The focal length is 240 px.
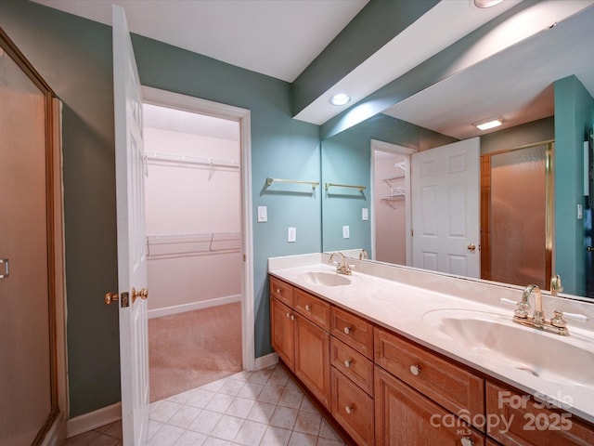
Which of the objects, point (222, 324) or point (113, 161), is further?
point (222, 324)

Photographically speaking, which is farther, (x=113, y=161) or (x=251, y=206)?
(x=251, y=206)

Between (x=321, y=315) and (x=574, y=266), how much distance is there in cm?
111

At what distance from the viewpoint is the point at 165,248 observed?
3184 millimetres

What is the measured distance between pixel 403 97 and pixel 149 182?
303 cm

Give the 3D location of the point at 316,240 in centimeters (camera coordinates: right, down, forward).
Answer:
(18, 16, 226)

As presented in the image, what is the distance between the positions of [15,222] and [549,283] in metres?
2.30

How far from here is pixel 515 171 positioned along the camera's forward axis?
3.56ft

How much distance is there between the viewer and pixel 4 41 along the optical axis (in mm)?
977

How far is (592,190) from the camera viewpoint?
0.90 metres

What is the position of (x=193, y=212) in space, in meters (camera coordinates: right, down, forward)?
(-1.48, -0.15, 3.40)

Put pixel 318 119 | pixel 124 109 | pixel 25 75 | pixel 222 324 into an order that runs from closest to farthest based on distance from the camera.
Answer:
pixel 124 109
pixel 25 75
pixel 318 119
pixel 222 324

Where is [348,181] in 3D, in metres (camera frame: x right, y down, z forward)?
(0.46, -0.37, 2.13)

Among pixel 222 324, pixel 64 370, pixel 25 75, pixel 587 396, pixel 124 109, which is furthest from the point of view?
pixel 222 324

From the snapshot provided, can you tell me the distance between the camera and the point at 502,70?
107 cm

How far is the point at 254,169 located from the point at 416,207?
4.07 ft

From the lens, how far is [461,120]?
1.26 meters

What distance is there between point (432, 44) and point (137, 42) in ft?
5.92

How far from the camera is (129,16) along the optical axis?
1431 mm

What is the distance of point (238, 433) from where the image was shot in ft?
4.49

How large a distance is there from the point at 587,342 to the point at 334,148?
6.17ft

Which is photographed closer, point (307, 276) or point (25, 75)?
point (25, 75)

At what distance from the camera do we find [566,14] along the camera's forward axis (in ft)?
2.85
